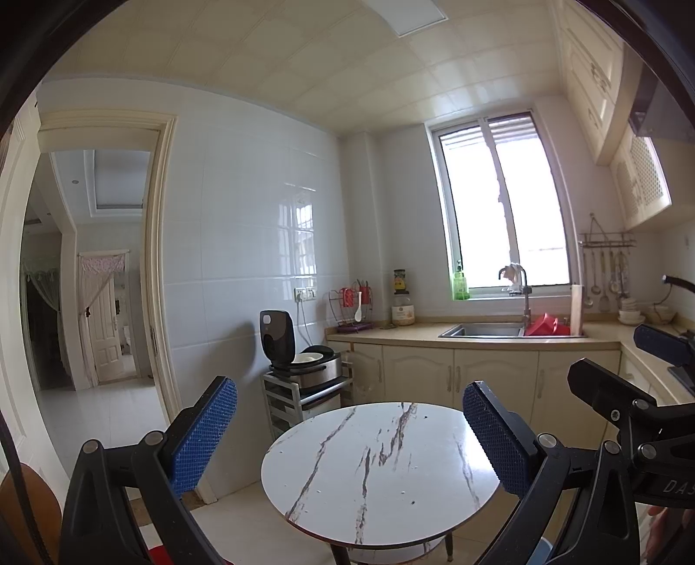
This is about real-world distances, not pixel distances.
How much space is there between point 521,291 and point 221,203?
1.753 metres

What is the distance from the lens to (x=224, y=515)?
996mm

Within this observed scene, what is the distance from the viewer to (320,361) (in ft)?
4.805

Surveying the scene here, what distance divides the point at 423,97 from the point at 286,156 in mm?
1078

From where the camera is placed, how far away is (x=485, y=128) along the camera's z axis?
5.078 ft

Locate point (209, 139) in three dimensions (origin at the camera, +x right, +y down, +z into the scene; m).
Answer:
(-0.774, -0.940, 1.209)

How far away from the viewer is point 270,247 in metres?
1.532

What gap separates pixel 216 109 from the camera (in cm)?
122.3

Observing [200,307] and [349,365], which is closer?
[200,307]

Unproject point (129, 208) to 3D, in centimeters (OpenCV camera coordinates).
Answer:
(-270.4, -121.8, 248.2)

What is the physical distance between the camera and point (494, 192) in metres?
1.595

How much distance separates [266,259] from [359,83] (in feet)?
4.258

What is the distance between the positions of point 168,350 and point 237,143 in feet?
4.010

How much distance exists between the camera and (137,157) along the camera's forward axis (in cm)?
193.4

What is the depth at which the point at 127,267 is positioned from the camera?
2.456m

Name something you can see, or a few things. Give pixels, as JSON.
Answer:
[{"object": "round white marble-pattern table", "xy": [382, 469]}]

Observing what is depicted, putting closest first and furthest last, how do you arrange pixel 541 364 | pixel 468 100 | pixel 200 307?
pixel 541 364, pixel 200 307, pixel 468 100

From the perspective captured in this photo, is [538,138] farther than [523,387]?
Yes
